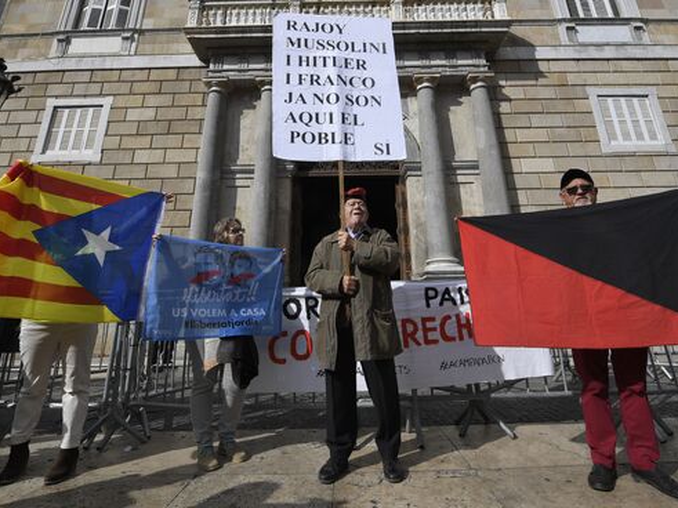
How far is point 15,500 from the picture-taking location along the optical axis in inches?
92.4

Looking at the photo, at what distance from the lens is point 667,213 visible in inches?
111

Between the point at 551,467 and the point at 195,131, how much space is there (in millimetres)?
10415

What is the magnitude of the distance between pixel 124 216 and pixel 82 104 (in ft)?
32.2

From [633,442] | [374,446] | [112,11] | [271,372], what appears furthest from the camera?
[112,11]

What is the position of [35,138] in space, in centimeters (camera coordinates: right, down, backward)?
(-799, -303, -1037)

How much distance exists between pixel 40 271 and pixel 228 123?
850 centimetres

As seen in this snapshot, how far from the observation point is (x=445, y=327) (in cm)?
401

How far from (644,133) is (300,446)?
38.9ft

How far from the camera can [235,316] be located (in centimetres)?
343

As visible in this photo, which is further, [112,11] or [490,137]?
[112,11]

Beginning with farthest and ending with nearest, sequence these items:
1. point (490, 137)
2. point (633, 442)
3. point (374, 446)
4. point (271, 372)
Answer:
point (490, 137) > point (271, 372) > point (374, 446) > point (633, 442)

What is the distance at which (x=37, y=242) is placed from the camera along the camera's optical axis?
112 inches

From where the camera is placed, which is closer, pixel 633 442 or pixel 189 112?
pixel 633 442

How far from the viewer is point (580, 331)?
8.56 feet

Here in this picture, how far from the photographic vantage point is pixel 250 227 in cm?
933

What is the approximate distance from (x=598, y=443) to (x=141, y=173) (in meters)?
10.6

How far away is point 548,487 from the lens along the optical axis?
2.41m

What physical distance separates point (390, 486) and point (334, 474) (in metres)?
0.35

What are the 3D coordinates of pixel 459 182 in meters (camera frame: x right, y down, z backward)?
(3.01, -1.79, -10.03)

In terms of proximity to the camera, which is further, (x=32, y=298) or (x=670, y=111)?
(x=670, y=111)

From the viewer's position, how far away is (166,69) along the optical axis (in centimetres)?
1106

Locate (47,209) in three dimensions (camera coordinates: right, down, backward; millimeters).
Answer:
(-2180, -335, -2950)
